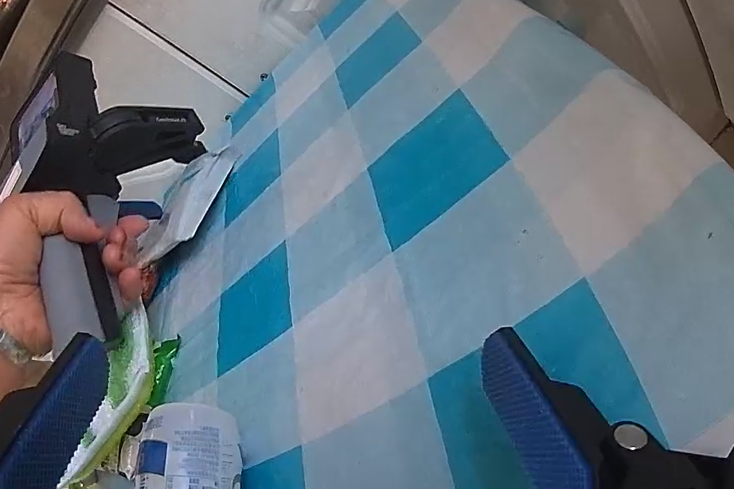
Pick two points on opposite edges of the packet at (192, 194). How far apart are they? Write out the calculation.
True size: about 11.5 cm
Edges: (149, 264), (223, 147)
Apparent size = sqrt((223 - 149)^2 + (264 - 147)^2) = 138 px
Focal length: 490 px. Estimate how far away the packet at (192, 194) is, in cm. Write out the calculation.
Distance from the camera = focal length * true size / apparent size = 490 * 11.5 / 138 = 40.8 cm
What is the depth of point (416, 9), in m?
0.270
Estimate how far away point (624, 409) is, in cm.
8.9
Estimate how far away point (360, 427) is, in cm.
15.0
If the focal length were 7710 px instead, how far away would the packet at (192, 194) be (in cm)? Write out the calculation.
Distance from the camera = focal length * true size / apparent size = 7710 * 11.5 / 138 = 642.5 cm
